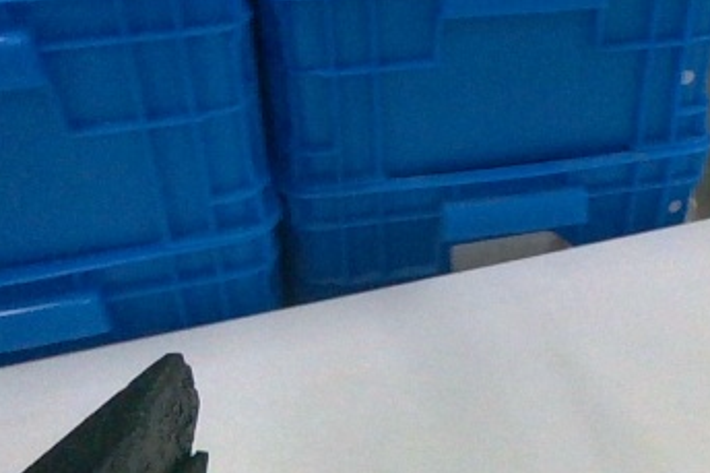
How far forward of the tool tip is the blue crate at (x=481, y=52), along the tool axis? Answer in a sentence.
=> The forward distance from the fingertips along the gripper's pointing direction to the blue crate at (x=481, y=52) is 42.7cm.
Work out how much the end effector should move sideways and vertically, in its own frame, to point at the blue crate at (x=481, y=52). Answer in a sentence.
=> In the tool frame, pointing the fingers straight at the blue crate at (x=481, y=52) calls for a shift of 0.1cm to the left and 11.8cm down.
